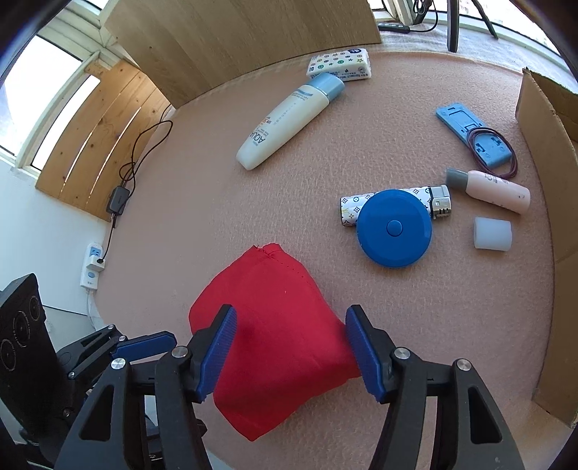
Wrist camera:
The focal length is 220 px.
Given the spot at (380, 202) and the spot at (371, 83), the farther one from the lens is the spot at (371, 83).
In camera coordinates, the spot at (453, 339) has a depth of 10.3cm.
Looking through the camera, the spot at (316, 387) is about 10.4cm away.
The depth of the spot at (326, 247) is 16.1cm.
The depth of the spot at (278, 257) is 13.8cm.
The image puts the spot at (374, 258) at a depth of 13.1cm.
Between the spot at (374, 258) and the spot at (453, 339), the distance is 7.6cm.
